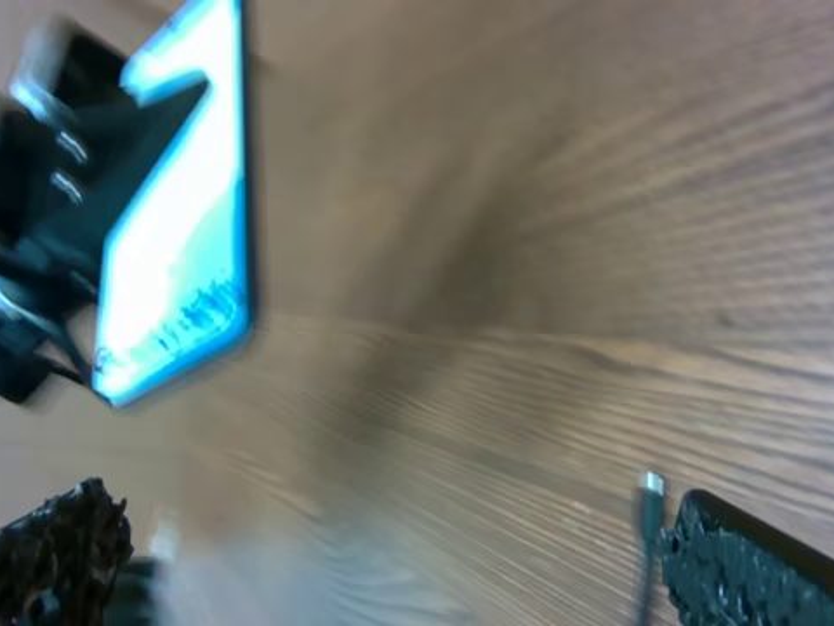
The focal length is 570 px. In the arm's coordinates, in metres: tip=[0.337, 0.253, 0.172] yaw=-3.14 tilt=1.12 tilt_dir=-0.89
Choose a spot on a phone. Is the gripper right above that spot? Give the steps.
Phone: at (174, 313)
Spot straight below the gripper: (814, 517)
Error right in the image: about -0.086 m
Error up in the image: about 0.056 m
Image right, in the arm's axes = (cos(yaw), sin(yaw)) = (cos(-3.14), sin(-3.14)) = (-1.000, -0.002)
Image up, in the arm's axes = (-sin(yaw), cos(yaw)) = (0.002, -1.000)
Move = error right * image right + error up * image up = -0.086 * (-1.000, -0.002) + 0.056 * (0.002, -1.000) = (0.086, -0.056) m
Target = tip + move = (0.337, 0.253) + (0.086, -0.056) = (0.423, 0.197) m
Distance to move = sqrt(0.086^2 + (-0.056)^2) = 0.103 m
Lined up (within 0.02 m)? 0.103 >= 0.02, so no
